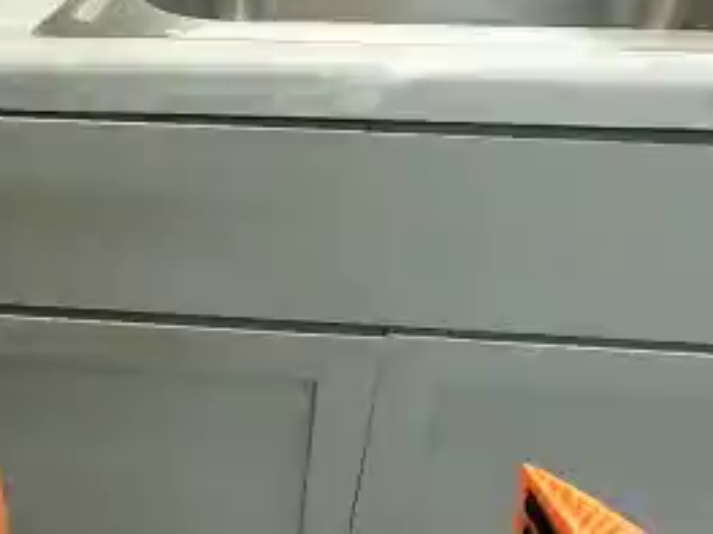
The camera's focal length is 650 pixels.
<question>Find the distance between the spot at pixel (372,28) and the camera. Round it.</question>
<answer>Approx. 17 inches</answer>
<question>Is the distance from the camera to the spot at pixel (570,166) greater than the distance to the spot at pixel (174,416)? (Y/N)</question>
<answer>N</answer>
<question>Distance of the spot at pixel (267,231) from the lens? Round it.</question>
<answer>Approx. 17 inches</answer>
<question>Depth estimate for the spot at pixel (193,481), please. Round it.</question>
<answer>Approx. 25 inches</answer>
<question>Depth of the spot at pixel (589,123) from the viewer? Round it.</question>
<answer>Approx. 16 inches</answer>
